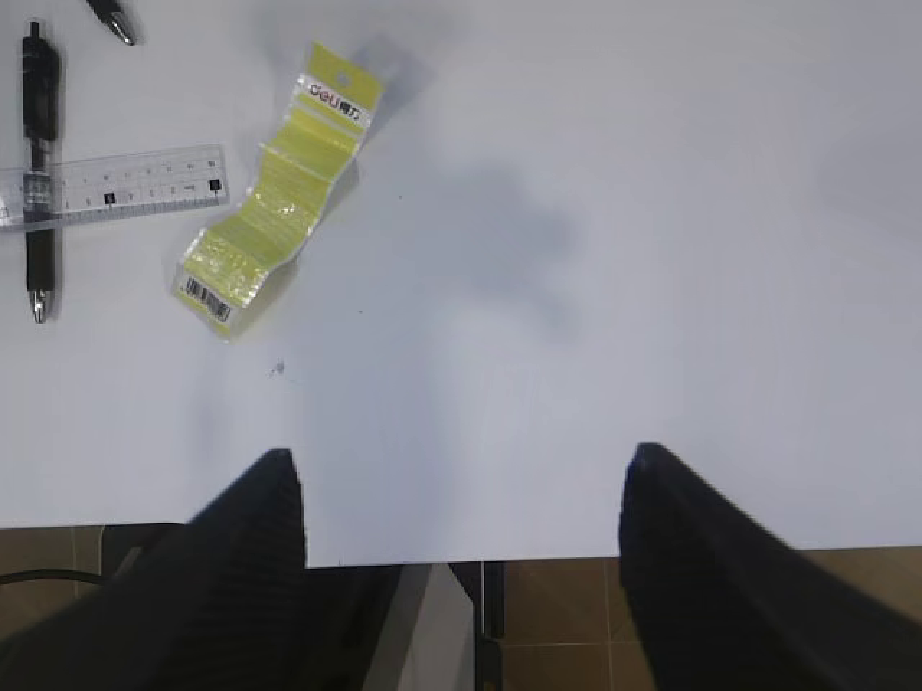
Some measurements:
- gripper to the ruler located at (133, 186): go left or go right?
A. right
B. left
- B
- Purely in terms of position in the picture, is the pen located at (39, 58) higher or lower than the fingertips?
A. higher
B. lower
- A
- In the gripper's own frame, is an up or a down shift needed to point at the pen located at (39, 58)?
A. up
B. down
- A
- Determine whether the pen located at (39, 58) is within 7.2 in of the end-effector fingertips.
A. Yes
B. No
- B
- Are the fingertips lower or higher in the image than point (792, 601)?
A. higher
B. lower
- A
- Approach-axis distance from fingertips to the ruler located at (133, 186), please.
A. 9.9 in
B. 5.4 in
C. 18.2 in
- A
